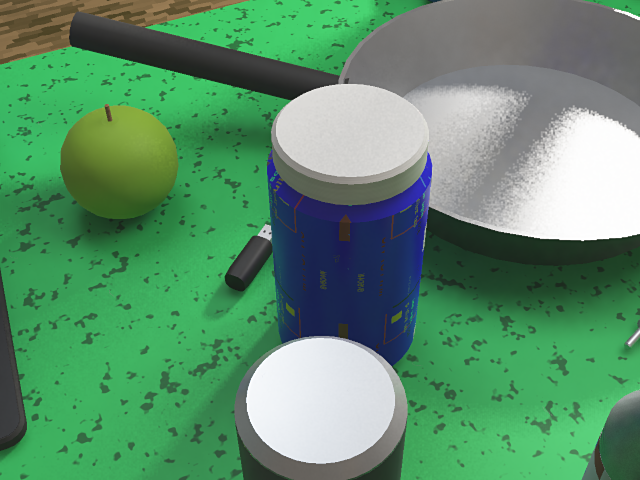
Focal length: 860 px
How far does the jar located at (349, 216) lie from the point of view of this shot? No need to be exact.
About 34 cm.

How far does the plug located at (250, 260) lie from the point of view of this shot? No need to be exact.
About 47 cm.

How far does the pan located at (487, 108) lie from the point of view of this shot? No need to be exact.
About 57 cm.

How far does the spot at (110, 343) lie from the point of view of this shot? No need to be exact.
About 44 cm.

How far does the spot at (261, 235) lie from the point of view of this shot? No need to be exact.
About 48 cm.

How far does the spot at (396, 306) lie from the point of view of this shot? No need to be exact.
About 39 cm.

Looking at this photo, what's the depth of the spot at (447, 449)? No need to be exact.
About 40 cm.

